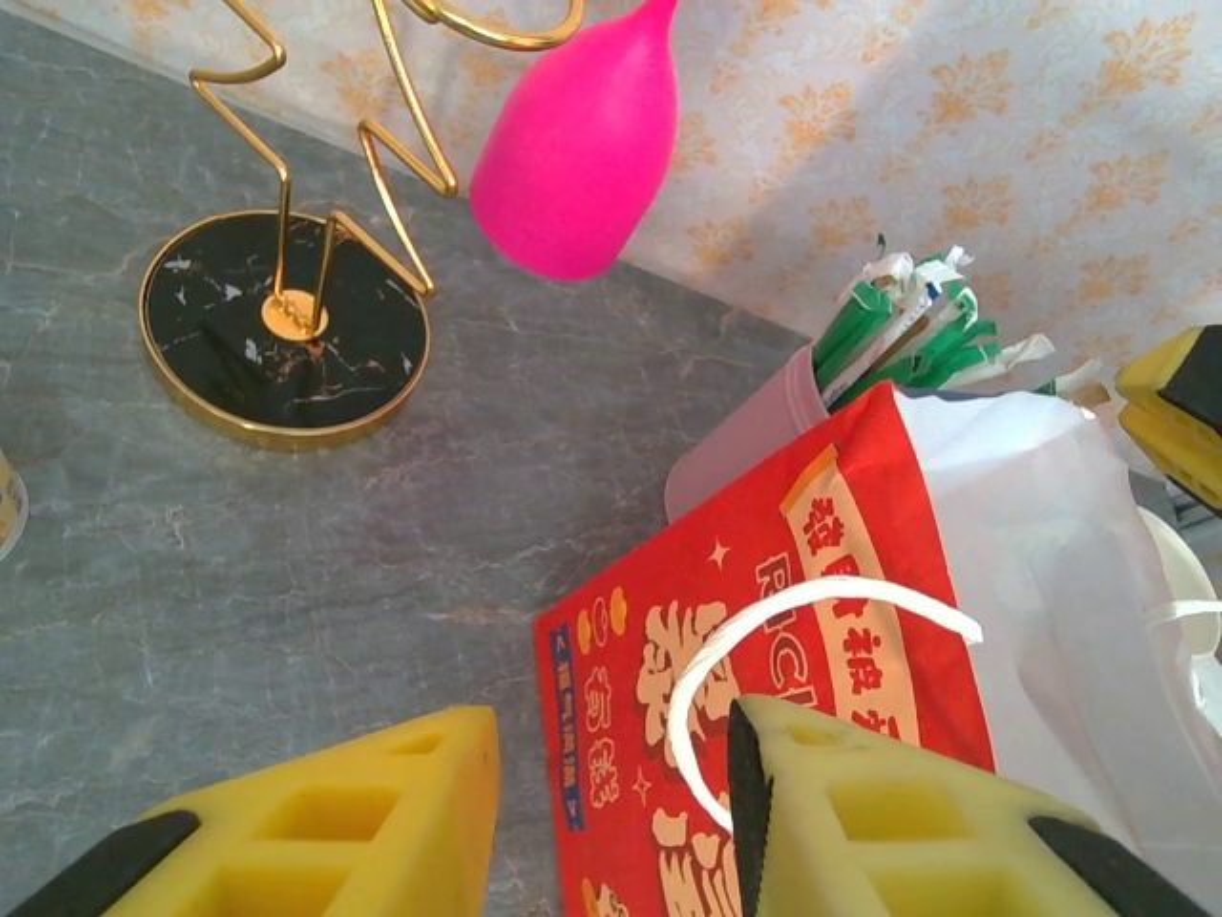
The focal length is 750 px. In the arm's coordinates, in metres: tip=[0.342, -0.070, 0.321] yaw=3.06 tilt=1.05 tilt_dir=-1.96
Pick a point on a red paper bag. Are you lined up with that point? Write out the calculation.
Red paper bag: at (837, 505)
Spot straight below the gripper: (301, 851)
Error right in the image ≈ 0.108 m
Error up in the image ≈ 0.084 m
Image right, in the arm's axes = (cos(yaw), sin(yaw)) = (cos(3.06), sin(3.06)) = (-0.997, 0.082)
Image up, in the arm's axes = (-sin(yaw), cos(yaw)) = (-0.082, -0.997)
Move = error right × image right + error up × image up = 0.108 × (-0.997, 0.082) + 0.084 × (-0.082, -0.997) = (-0.115, -0.075) m
Target = tip + move = (0.342, -0.070) + (-0.115, -0.075) = (0.227, -0.145) m
Distance to move = √((-0.115)² + (-0.075)²) = 0.137 m
Lined up (within 0.02 m)? 0.137 ≥ 0.02, so no
